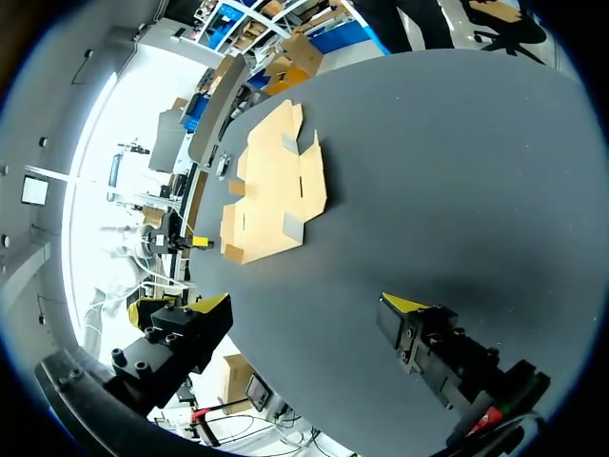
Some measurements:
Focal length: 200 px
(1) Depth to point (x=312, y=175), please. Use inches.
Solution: 13.2 in from the camera.
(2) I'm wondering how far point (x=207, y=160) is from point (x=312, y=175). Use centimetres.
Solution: Around 179.5 cm, point to point.
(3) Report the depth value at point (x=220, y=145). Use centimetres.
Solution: About 78.2 cm from the camera.
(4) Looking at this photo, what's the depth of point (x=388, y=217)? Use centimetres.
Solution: The depth is 23.2 cm.
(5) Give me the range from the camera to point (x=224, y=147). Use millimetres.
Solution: Roughly 731 mm.
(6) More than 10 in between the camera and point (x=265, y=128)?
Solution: yes
